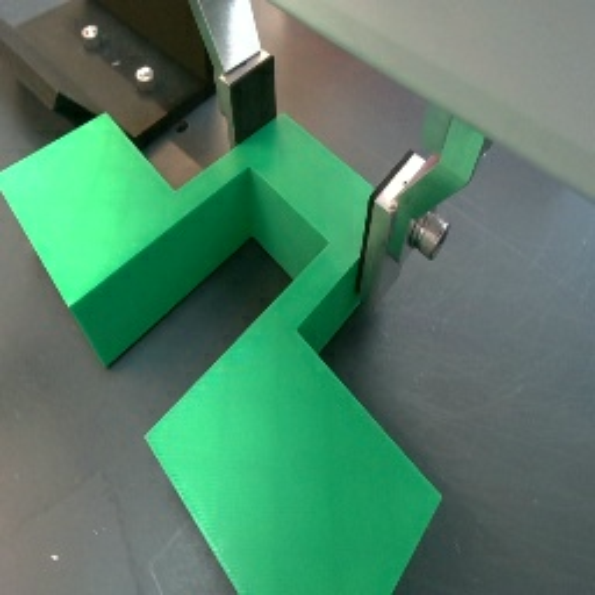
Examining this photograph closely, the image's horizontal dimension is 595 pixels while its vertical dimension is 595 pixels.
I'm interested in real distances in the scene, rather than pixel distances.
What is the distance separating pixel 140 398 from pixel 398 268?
102mm

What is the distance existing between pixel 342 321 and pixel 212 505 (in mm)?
74

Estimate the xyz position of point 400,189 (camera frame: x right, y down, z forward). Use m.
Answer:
(0.036, -0.026, 0.117)

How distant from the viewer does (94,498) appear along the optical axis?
114mm

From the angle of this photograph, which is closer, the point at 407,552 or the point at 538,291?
the point at 407,552

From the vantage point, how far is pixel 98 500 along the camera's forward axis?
114mm

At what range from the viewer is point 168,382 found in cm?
13.3

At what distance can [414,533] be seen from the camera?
94mm

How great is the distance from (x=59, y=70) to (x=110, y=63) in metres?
0.026

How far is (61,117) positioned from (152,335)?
0.123m

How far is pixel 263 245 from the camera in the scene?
0.164 metres

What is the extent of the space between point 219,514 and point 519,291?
14.2cm

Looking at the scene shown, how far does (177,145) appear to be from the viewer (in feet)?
0.624

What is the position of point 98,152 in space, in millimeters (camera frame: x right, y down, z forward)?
(-83, -47, 156)

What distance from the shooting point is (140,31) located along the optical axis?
8.65 inches

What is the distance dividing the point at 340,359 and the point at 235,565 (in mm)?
69

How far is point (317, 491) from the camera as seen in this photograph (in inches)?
3.81

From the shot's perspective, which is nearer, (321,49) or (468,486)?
(468,486)

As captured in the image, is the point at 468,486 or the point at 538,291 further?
the point at 538,291

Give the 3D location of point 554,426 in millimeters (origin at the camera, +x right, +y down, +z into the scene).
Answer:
(96, 36, 131)

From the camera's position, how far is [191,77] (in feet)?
0.672

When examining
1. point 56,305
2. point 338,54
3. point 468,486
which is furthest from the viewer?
point 338,54

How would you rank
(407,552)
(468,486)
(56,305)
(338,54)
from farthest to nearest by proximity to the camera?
1. (338,54)
2. (56,305)
3. (468,486)
4. (407,552)
